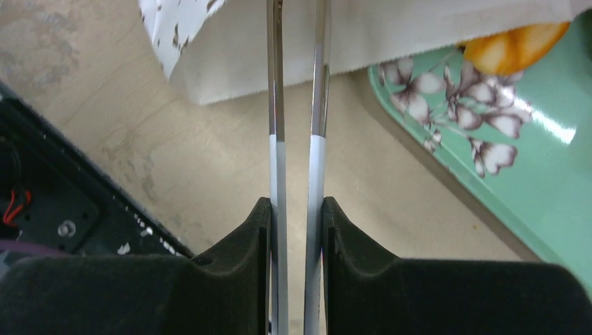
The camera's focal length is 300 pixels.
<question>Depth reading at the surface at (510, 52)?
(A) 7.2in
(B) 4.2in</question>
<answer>A</answer>
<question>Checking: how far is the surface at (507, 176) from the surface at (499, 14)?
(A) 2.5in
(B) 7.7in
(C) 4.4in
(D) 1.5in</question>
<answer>C</answer>
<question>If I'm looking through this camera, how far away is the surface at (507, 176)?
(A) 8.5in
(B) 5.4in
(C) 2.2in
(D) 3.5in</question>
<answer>A</answer>
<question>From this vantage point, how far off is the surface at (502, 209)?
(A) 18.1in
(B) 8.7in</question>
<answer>B</answer>
